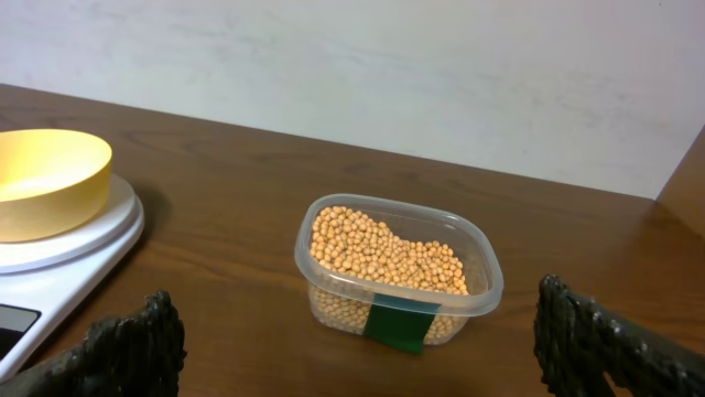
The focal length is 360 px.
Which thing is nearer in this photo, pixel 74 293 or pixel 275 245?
pixel 74 293

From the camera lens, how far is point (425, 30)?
530 mm

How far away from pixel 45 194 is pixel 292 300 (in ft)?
0.640

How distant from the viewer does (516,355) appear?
0.967ft

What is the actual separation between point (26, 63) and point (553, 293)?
0.790 m

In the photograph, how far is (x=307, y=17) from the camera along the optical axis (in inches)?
20.75

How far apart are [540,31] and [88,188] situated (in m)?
0.595

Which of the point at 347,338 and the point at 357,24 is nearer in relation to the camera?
the point at 347,338

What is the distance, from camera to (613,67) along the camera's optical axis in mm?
545

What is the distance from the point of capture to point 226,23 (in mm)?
534

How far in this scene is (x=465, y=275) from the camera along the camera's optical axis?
0.308m

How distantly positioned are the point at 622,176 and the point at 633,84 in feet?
0.544

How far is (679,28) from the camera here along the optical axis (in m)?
0.516

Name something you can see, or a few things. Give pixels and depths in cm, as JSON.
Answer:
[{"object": "green tape strip", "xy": [397, 324], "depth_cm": 26.6}, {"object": "bowl", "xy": [44, 181], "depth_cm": 31.9}]

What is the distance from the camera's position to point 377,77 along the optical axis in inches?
22.24

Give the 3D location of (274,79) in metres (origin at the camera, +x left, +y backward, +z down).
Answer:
(0.119, -0.572, -0.187)

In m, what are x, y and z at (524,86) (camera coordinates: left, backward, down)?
(-0.279, -0.564, -0.175)

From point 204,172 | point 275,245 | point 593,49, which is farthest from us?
point 593,49
